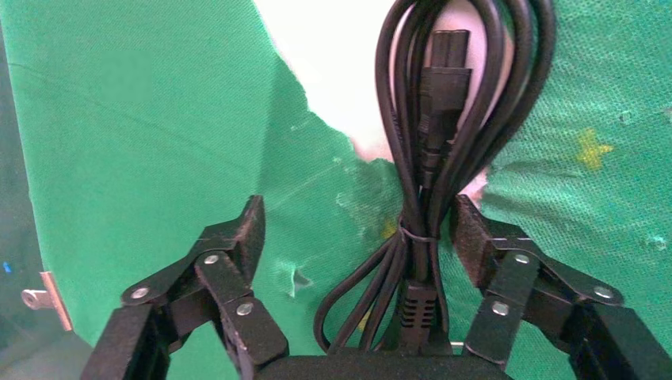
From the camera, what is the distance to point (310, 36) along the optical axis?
17.6cm

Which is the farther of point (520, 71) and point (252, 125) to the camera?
point (252, 125)

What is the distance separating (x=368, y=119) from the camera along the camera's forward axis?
176 mm

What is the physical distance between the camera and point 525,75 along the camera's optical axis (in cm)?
12.5

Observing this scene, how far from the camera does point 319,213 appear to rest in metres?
0.20

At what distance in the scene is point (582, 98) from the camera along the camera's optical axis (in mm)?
137

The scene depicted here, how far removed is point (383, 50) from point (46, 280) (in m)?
0.46

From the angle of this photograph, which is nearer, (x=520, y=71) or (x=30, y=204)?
(x=520, y=71)

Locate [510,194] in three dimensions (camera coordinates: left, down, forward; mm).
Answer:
(-79, 0, 155)

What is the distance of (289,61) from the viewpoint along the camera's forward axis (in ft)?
0.61

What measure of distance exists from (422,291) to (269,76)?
13.9cm

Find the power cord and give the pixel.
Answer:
(429, 158)

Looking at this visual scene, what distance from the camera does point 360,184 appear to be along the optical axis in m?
0.18

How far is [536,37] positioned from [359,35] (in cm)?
7.7

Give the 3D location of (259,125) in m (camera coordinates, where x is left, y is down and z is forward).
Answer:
(0.046, -0.041, 0.207)

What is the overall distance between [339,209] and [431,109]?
0.08 meters

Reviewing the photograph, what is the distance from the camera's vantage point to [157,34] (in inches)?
8.50

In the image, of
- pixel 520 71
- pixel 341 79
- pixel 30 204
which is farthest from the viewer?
pixel 30 204
